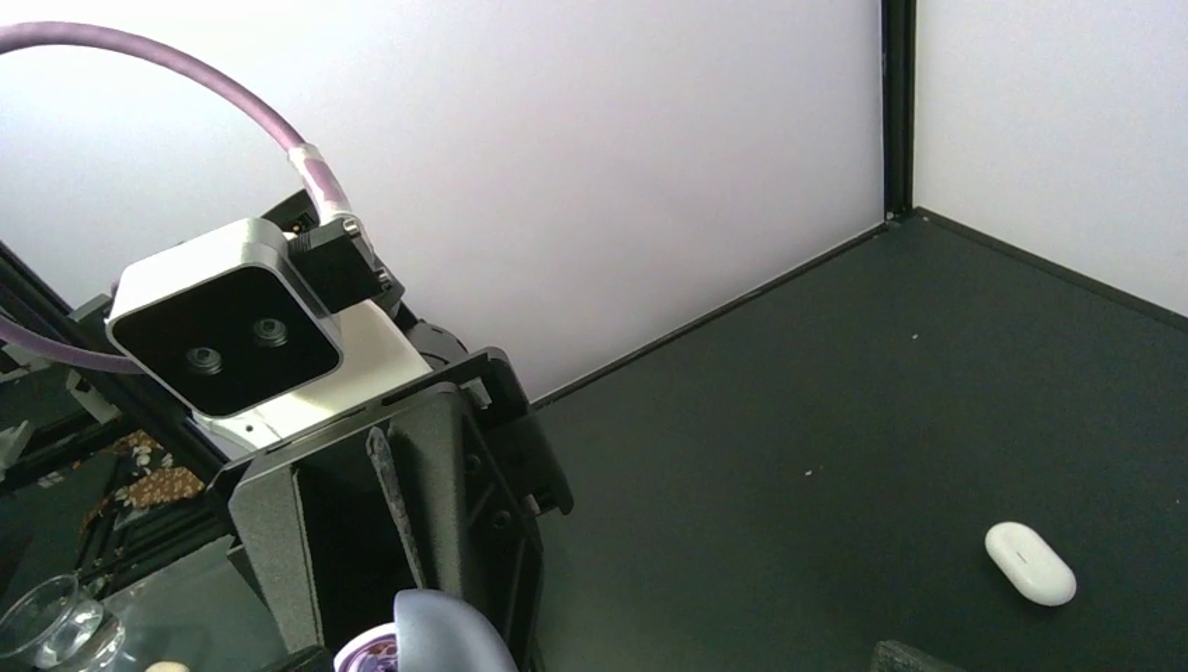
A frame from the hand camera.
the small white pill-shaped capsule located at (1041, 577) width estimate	41 millimeters
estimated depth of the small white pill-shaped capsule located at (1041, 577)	450 millimeters
